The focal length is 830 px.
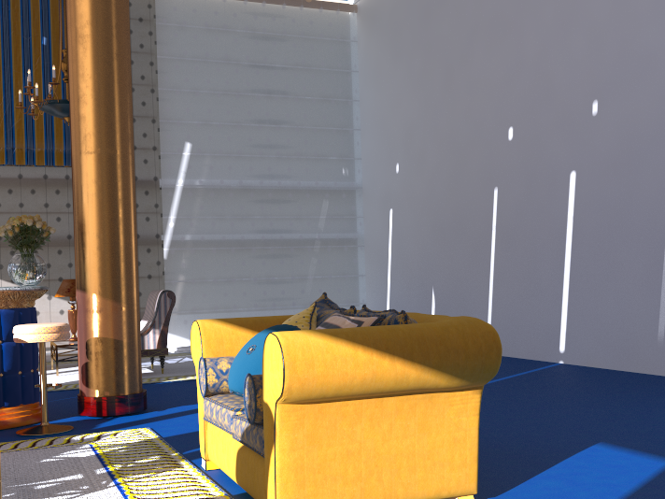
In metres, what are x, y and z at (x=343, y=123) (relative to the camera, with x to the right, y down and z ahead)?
(0.18, -2.14, 14.24)

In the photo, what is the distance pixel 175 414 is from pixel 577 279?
4763 millimetres

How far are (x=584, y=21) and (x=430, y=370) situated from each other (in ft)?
22.1

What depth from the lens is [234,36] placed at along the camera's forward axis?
1359 cm

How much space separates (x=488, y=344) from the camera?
3.47 metres

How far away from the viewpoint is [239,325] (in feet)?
15.4

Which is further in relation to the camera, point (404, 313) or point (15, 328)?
point (15, 328)

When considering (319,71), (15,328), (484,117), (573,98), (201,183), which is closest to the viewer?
(15,328)

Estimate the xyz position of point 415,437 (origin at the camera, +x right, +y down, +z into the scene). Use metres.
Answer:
(0.35, 0.80, 3.49)

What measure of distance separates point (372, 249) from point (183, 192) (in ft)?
10.7

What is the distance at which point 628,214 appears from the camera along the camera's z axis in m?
8.35

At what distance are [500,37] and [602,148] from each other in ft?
8.06

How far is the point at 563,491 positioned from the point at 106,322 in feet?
13.3

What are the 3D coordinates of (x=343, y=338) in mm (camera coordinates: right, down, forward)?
(43, 355, 3284)

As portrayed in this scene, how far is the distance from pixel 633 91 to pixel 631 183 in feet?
3.01

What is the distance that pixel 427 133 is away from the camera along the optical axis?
1218cm

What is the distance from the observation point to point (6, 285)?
12235mm

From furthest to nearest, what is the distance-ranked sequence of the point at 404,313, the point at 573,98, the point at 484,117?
the point at 484,117
the point at 573,98
the point at 404,313

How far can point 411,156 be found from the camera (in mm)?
12646

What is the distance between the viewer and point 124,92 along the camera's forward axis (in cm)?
681

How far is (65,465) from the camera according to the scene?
4.78 m

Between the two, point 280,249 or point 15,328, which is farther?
point 280,249

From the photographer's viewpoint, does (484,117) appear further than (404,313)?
Yes
